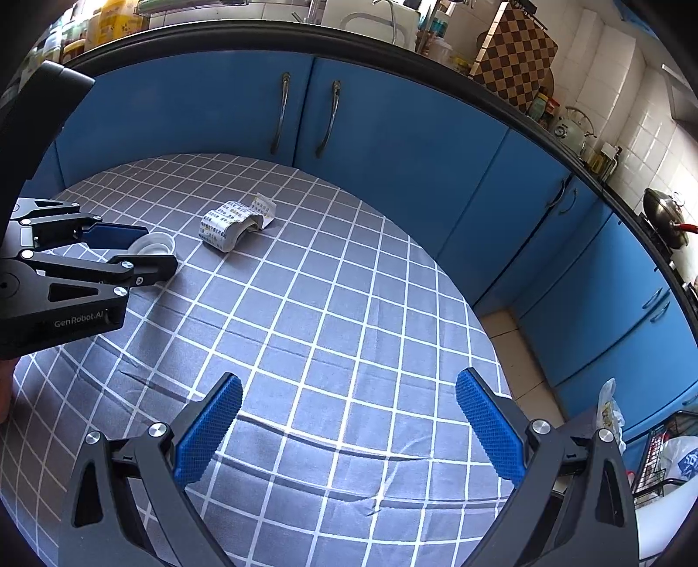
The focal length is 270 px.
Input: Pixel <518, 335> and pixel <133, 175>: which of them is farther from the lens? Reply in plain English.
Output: Pixel <518, 335> is further away.
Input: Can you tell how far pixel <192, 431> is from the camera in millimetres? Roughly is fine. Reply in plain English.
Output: Depth: 65 mm.
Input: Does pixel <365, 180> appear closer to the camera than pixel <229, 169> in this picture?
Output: No
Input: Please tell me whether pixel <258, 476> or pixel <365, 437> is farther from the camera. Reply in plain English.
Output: Pixel <365, 437>, by depth.
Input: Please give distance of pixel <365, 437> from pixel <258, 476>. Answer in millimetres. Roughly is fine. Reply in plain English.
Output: 59 mm or so.
